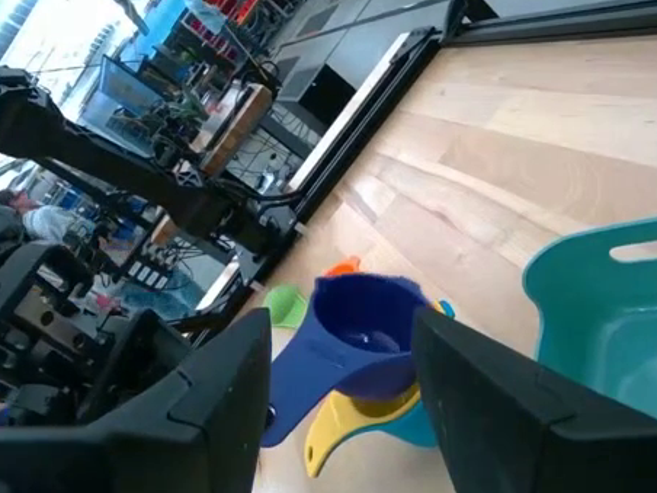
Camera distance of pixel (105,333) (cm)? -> Around 22.0 centimetres.
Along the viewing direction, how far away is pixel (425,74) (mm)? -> Around 636 millimetres.
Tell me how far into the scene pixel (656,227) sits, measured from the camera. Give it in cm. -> Around 21.1 centimetres.
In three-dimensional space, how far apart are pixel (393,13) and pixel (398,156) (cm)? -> Around 373.6 centimetres.
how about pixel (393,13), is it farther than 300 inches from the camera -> No.
